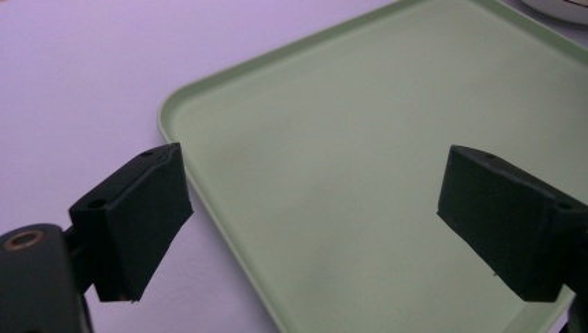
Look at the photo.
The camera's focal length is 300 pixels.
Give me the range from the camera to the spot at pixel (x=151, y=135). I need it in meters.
It's 0.231 meters away.
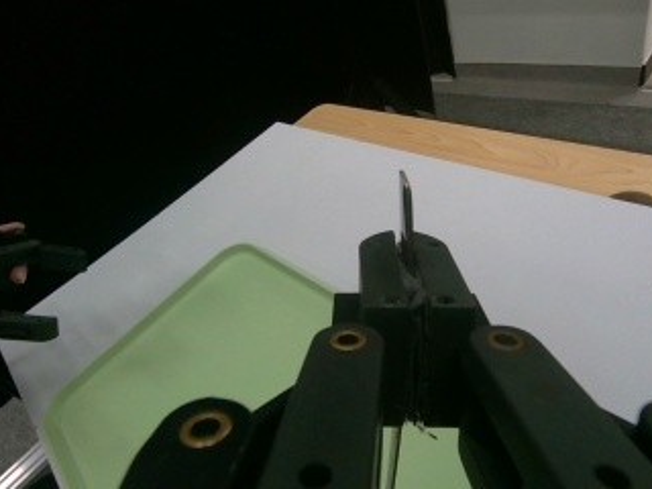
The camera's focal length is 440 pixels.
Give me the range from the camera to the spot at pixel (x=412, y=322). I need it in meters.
It's 0.079 meters away.
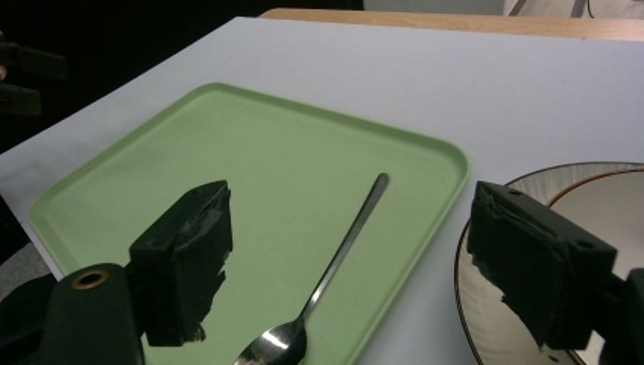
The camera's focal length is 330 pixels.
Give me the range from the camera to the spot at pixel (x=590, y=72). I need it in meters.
It's 0.316 meters away.
